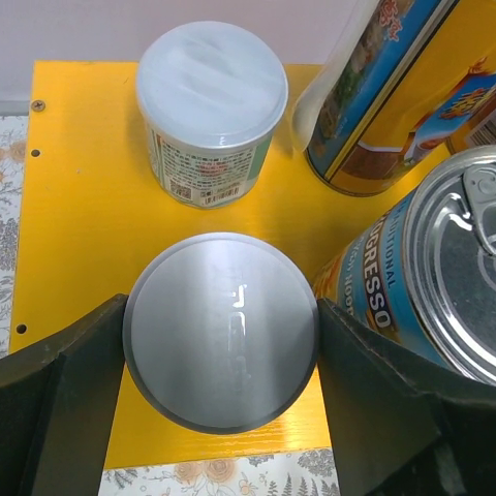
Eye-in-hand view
<question>From the tips of the fingers, how far is it to the white-lidded can at [211, 83] (m)?</question>
<answer>0.10 m</answer>
<question>Which way should the end effector shift to line up with the tall picture-labelled can at [427, 64], left or right?</question>
<answer>Right</answer>
<question>Along the gripper's axis, how far is the tall picture-labelled can at [427, 64] ahead of the jaws (m)?</question>
<answer>0.07 m</answer>
